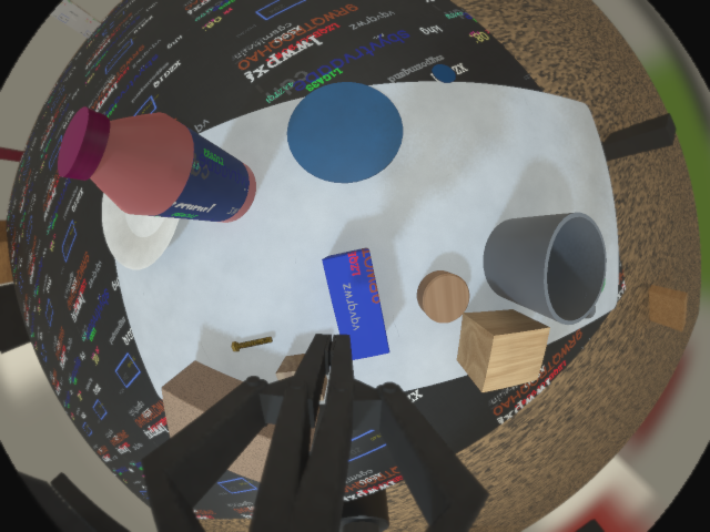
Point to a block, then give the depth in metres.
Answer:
[501, 348], 0.148 metres

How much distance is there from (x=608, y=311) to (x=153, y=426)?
685 mm

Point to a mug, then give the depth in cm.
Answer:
(568, 264), 15.8 cm

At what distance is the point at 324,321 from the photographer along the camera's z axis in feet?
0.671

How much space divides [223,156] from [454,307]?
0.659 feet

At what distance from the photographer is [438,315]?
18.1 centimetres

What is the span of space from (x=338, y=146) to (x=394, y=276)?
11.6 centimetres

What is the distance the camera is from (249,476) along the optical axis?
160 millimetres

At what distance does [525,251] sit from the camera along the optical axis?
0.138 metres

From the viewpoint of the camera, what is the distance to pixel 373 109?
0.592ft

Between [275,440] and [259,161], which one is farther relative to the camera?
[259,161]

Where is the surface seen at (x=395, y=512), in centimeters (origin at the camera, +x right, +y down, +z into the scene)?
(30.4, 185.6, 116.3)

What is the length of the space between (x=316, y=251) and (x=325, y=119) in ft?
0.373

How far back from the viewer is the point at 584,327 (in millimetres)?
207

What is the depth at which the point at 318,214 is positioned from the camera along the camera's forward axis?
195 mm

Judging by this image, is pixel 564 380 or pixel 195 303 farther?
pixel 564 380

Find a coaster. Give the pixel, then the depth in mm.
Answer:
(345, 132), 183 mm

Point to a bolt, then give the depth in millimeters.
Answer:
[250,344], 200 millimeters

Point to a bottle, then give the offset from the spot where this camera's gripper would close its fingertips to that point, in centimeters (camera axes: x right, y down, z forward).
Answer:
(156, 167), offset (-7.9, -8.7, -4.4)

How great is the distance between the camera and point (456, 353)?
208 mm

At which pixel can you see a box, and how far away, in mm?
[356, 302], 164 mm

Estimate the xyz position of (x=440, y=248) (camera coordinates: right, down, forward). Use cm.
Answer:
(7.2, -1.4, 19.7)

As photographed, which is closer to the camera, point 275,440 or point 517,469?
point 275,440
